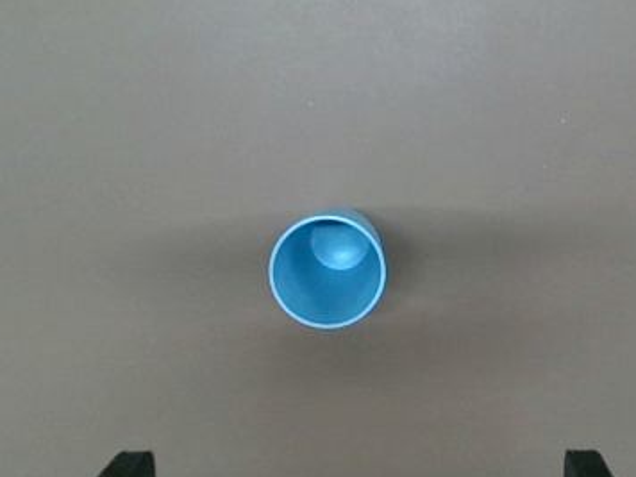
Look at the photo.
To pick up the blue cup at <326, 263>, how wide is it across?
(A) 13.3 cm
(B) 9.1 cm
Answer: (B)
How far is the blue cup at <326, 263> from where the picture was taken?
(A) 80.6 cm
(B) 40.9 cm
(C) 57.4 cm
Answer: (C)
